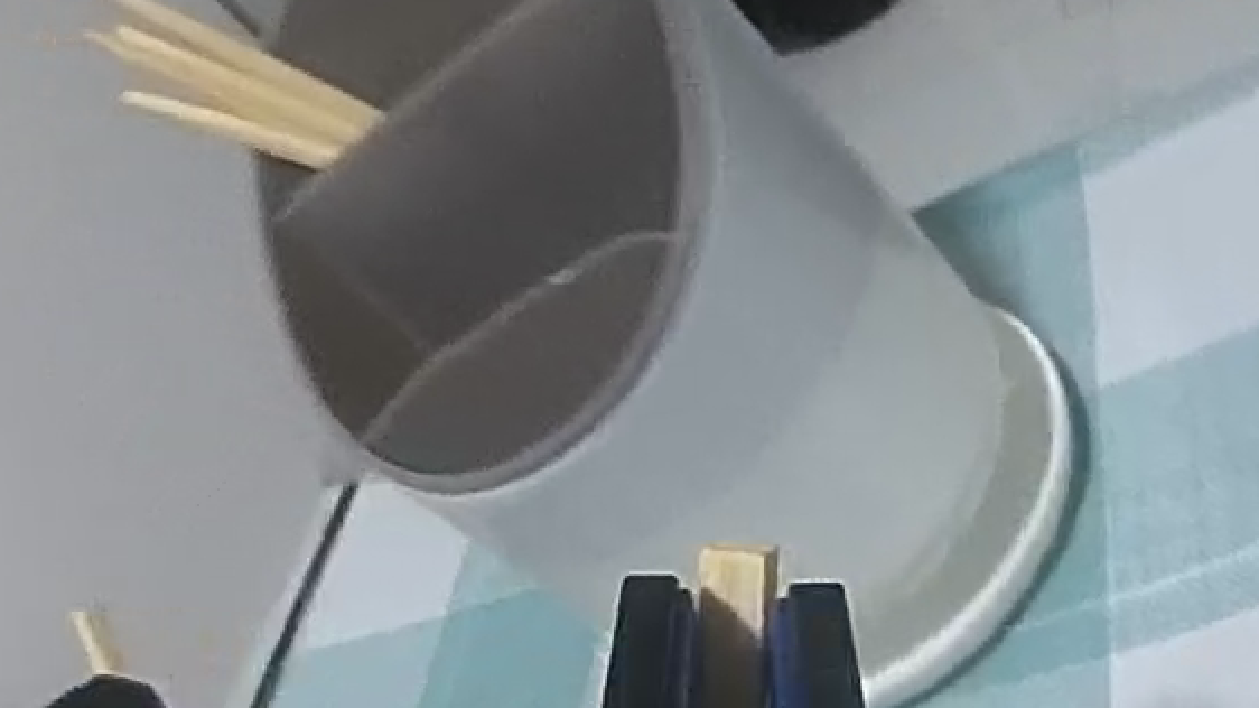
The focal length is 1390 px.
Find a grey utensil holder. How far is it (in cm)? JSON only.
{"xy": [704, 261], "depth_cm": 22.2}
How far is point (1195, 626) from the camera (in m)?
0.24
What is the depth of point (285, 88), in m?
0.29
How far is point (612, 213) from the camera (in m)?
0.28
